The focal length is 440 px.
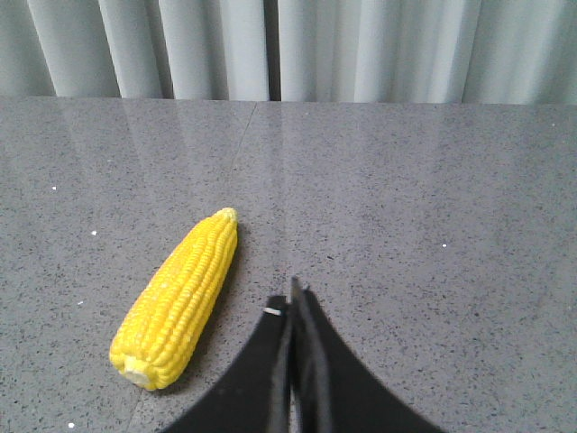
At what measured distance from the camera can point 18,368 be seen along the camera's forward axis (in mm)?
315

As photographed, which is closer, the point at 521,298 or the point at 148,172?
the point at 521,298

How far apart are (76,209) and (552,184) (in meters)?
0.507

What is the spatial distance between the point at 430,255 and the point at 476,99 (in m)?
0.407

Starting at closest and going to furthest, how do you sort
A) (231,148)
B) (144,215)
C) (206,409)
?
(206,409) < (144,215) < (231,148)

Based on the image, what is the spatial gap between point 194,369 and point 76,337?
0.097 m

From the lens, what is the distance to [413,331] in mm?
331

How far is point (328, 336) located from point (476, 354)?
269 millimetres

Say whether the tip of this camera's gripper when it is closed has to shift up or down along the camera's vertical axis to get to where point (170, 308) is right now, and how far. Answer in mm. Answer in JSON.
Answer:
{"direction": "down", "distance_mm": 37}

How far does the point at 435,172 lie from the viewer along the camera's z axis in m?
0.510

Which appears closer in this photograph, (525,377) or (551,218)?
(525,377)

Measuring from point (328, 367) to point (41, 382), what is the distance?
11.86 inches

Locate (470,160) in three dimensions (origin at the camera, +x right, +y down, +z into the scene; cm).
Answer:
(21.9, -5.4, 53.0)

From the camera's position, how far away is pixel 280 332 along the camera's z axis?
0.091 metres

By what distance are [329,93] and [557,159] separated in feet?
1.104

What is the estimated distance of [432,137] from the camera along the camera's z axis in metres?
0.580

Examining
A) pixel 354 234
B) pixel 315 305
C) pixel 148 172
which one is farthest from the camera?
pixel 148 172

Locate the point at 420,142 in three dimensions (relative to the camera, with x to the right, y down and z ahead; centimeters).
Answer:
(17.2, -8.2, 56.9)

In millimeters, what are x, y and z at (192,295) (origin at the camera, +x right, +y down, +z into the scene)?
(-65, 63, 312)

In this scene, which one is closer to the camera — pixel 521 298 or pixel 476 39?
pixel 521 298

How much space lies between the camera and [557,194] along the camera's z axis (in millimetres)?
469

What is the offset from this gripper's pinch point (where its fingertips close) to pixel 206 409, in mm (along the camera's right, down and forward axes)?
(-15, -1, -50)

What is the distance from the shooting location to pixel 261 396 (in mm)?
70

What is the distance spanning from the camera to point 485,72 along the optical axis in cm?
67.5

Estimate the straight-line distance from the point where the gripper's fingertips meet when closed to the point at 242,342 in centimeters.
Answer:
22.6

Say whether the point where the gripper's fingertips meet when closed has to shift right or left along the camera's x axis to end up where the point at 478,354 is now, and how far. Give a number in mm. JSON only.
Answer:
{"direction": "right", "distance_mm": 132}

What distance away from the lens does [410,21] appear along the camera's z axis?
25.30 inches
